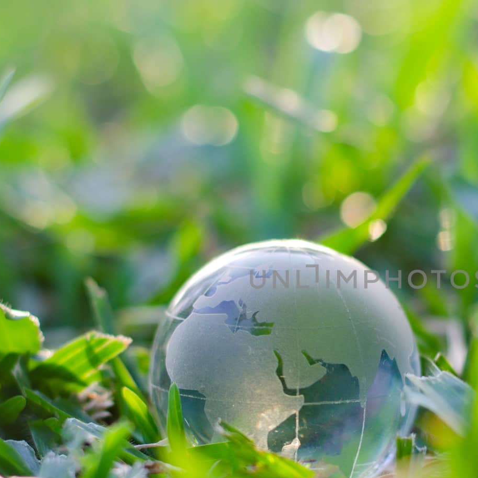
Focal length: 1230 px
Find the true width of the transparent globe seen at x=290, y=355. -> 4.6 cm.
